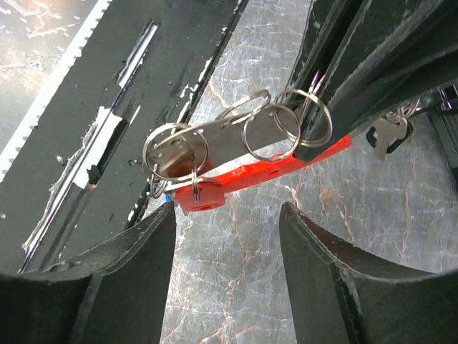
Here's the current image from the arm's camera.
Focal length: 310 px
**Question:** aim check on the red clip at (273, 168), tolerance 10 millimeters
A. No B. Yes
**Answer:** A.

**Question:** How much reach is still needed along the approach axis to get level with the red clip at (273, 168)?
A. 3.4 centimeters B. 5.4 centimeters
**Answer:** A.

